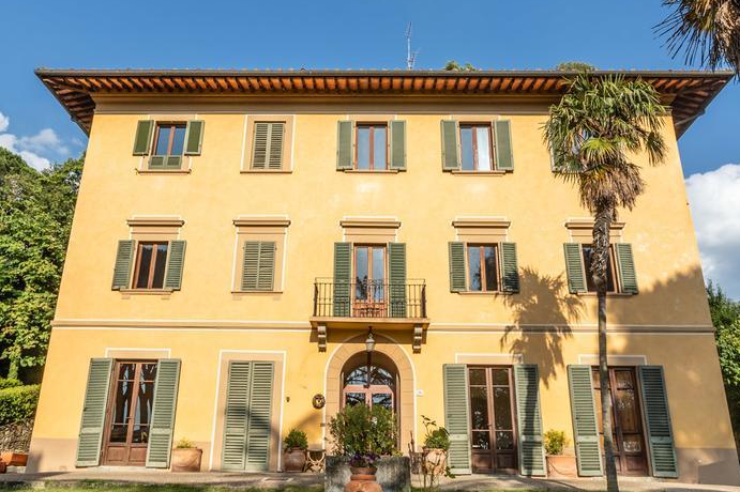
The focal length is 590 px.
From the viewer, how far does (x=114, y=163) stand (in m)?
16.4

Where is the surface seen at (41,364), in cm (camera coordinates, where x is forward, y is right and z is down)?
(1981, -1124, 403)

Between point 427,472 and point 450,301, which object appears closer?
point 427,472

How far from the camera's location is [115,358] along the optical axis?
14690mm

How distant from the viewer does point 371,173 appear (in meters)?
16.3

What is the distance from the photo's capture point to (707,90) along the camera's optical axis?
16.4 metres

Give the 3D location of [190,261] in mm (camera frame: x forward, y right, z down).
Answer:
(15506, -4812, 407)

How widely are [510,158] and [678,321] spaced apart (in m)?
5.96

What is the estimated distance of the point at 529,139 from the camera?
16.5 m

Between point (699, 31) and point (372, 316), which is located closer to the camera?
point (699, 31)

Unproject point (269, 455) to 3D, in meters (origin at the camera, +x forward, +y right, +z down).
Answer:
(14.05, -2.43, 5.01)

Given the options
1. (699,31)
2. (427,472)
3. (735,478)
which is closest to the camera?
(427,472)

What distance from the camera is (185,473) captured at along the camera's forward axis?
43.9ft

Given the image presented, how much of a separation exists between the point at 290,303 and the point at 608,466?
8131mm

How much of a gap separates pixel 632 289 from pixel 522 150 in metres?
4.71

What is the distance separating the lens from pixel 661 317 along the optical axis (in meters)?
15.0

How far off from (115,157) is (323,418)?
9345 mm

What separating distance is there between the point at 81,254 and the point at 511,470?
12323 mm

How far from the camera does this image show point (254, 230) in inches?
620

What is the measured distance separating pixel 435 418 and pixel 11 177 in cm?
2195

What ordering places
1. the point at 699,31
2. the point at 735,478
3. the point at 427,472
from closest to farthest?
1. the point at 427,472
2. the point at 699,31
3. the point at 735,478

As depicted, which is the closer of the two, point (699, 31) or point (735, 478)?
point (699, 31)

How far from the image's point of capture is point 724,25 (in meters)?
7.46
